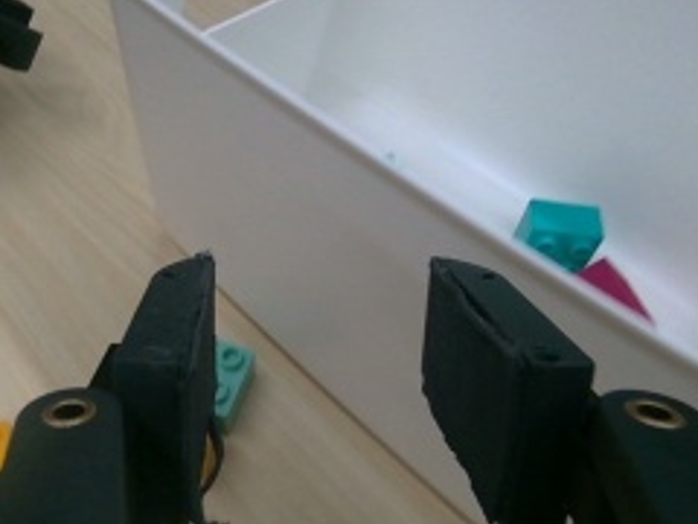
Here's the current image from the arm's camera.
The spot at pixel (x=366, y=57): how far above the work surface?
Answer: 1.5 inches
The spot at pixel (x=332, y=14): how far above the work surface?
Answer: 2.6 inches
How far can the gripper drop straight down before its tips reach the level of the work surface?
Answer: 6.1 inches
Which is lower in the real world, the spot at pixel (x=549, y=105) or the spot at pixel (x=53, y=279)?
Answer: the spot at pixel (x=53, y=279)
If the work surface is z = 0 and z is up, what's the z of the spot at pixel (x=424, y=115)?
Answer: 0.7 inches
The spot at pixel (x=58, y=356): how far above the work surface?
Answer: 0.0 inches
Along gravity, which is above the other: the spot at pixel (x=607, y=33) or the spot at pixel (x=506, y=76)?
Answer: the spot at pixel (x=607, y=33)
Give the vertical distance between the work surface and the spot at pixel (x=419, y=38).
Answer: 2.3 inches
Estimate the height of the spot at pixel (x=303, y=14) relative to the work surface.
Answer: 2.8 inches
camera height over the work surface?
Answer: 9.7 inches
